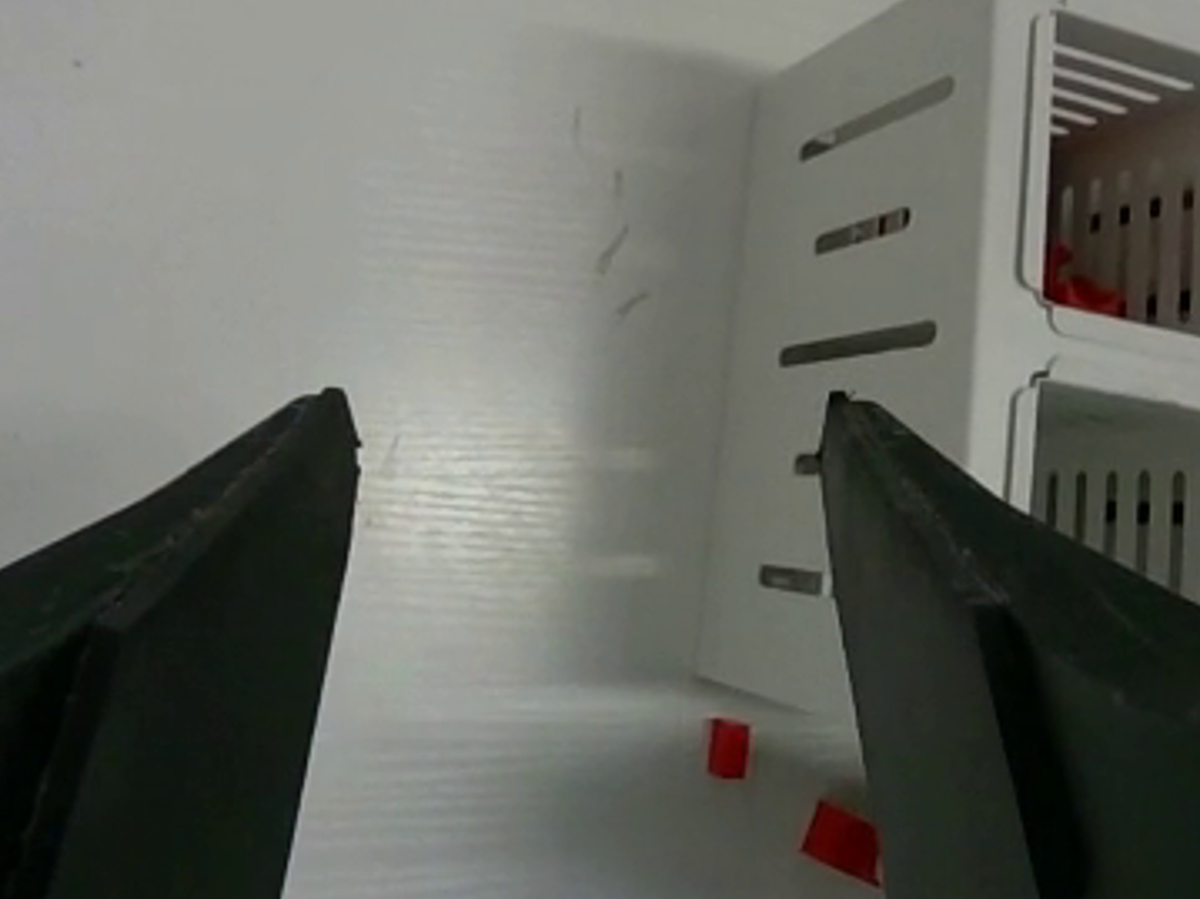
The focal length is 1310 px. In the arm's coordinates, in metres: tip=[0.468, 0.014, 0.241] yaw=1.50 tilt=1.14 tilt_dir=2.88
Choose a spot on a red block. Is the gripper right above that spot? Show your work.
Red block: at (840, 843)
Spot straight below the gripper: (293, 512)
Error right in the picture: about 0.165 m
Error up in the picture: about -0.098 m
Picture right, in the arm's axes = (cos(yaw), sin(yaw)) = (cos(1.50), sin(1.50)) = (0.071, 0.997)
Picture up, in the arm's axes = (-sin(yaw), cos(yaw)) = (-0.997, 0.071)
Move = error right * picture right + error up * picture up = 0.165 * (0.071, 0.997) + (-0.098) * (-0.997, 0.071) = (0.109, 0.158) m
New position = tip + move = (0.468, 0.014) + (0.109, 0.158) = (0.577, 0.172) m
Length of the move = sqrt(0.109^2 + 0.158^2) = 0.192 m
Lined up (within 0.02 m)? 0.192 >= 0.02, so no
